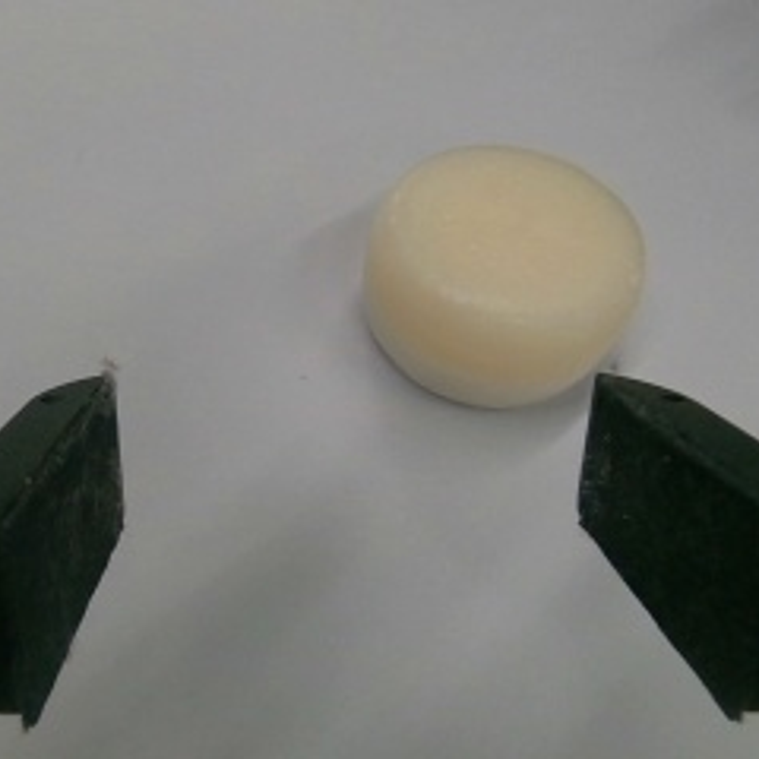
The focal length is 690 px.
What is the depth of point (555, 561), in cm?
15.2
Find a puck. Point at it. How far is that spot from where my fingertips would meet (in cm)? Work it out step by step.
Where the fingertips would meet: pixel (340, 425), depth ≈ 11.4 cm
Puck: pixel (504, 273), depth ≈ 15.4 cm
Ahead = object depth - fingertip depth = 15.4 - 11.4 = 4.0 cm
Right of the fingertips ≈ 4.0 cm
Down from the fingertips ≈ -3.1 cm
Straight-line distance = sqrt(ahead^2 + right^2 + down^2) = sqrt(4.0^2 + 4.0^2 + (-3.1)^2) = 6.5 cm
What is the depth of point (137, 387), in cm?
17.6
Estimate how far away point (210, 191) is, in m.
0.217
